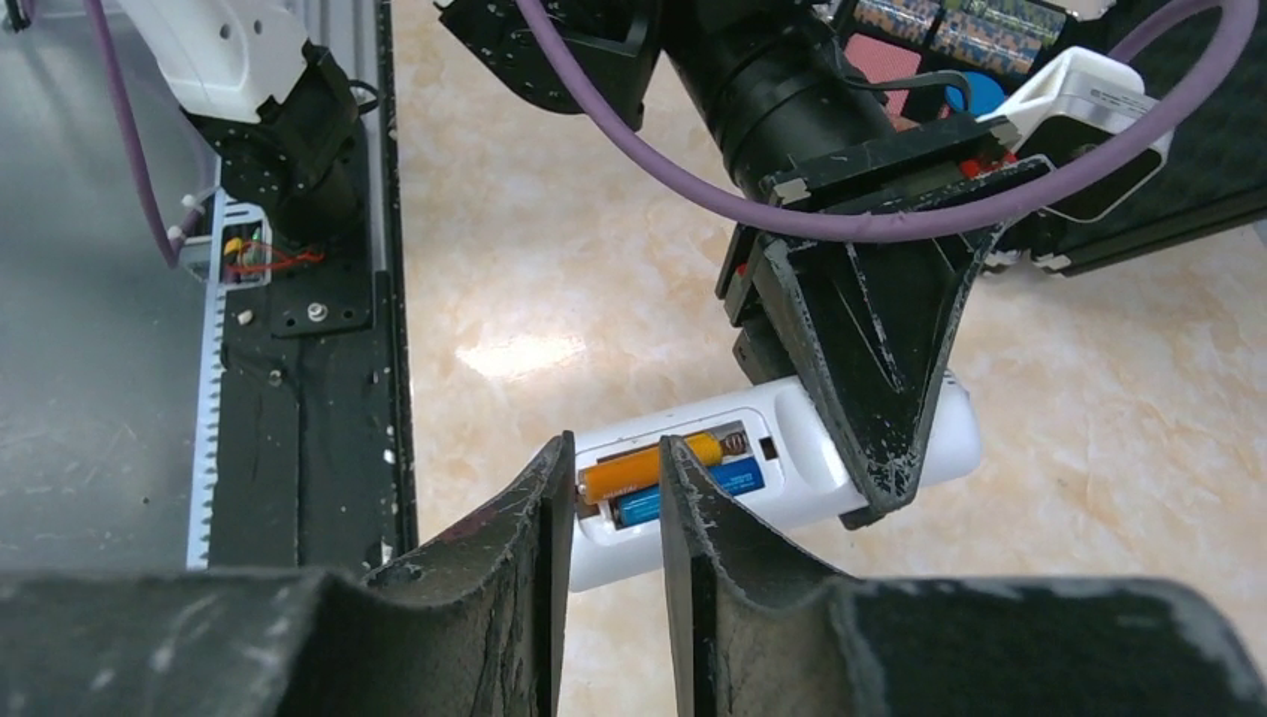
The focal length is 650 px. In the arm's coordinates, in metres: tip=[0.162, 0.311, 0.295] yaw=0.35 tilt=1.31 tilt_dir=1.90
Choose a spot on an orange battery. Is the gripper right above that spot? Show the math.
Orange battery: at (626, 474)
Spot straight below the gripper: (609, 490)
Gap right in the image ~ 0.004 m
Gap up in the image ~ 0.005 m
Image right, in the arm's axes = (cos(yaw), sin(yaw)) = (cos(0.35), sin(0.35)) = (0.939, 0.343)
Image up, in the arm's axes = (-sin(yaw), cos(yaw)) = (-0.343, 0.939)
Move = gap right * image right + gap up * image up = 0.004 * (0.939, 0.343) + 0.005 * (-0.343, 0.939) = (0.002, 0.006) m
Goal = tip + move = (0.162, 0.311) + (0.002, 0.006) = (0.164, 0.317) m
Distance to move = sqrt(0.002**2 + 0.006**2) = 0.006 m
Lined up (within 0.02 m)? 0.006 < 0.02, so yes
